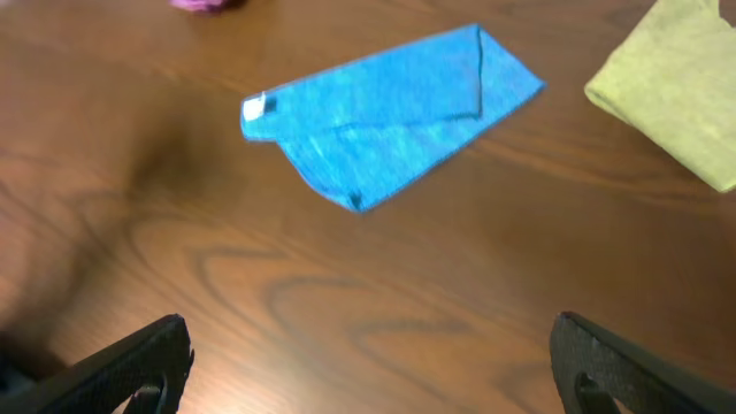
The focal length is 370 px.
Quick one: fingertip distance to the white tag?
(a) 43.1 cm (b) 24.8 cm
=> (a) 43.1 cm
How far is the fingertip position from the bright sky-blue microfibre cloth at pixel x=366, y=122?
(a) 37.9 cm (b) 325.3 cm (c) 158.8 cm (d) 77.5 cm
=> (a) 37.9 cm
